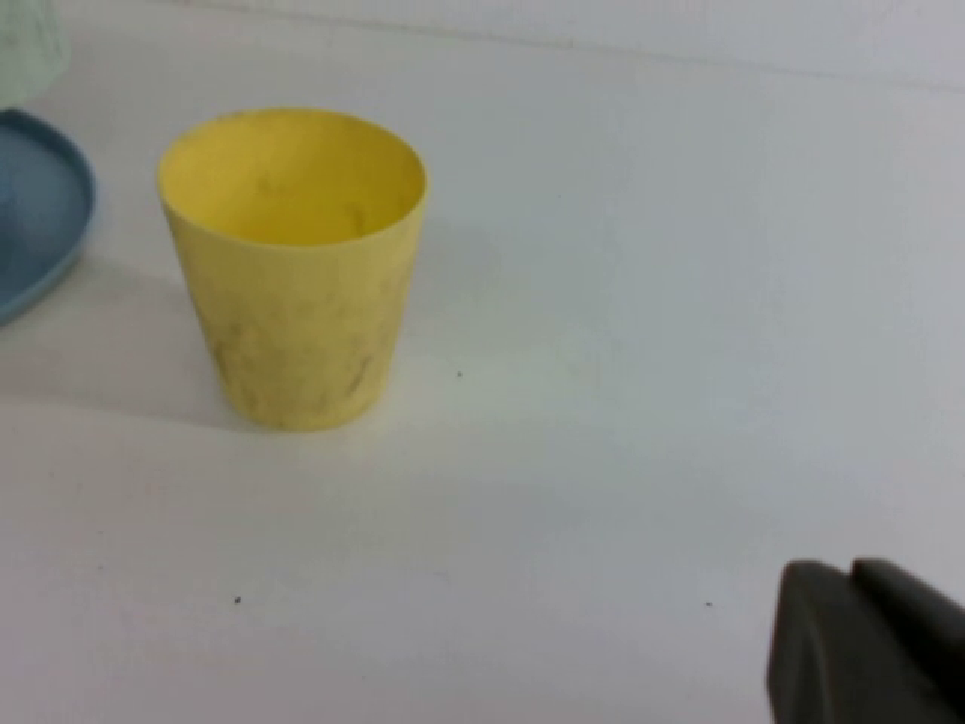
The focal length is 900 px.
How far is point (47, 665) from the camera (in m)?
0.240
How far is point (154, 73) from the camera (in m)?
0.477
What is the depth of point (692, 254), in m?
0.406
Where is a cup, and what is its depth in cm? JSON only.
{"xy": [294, 272], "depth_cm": 24.8}
